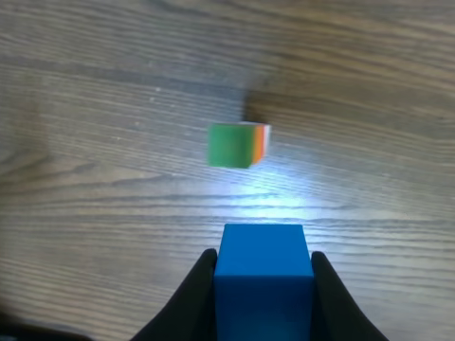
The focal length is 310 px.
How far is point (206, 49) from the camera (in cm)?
27.8
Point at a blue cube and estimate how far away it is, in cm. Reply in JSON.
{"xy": [263, 275], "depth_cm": 7.9}
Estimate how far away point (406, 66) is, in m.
0.263
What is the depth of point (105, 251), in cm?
32.4
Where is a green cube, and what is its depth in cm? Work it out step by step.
Position in the image: (234, 146)
Edges: (239, 122), (239, 168)
Apparent size = 168 - 122 = 46 px
True size ≈ 2.7 cm
Depth = focal length · true size / apparent size = 310 · 2.7 / 46 = 18.2 cm
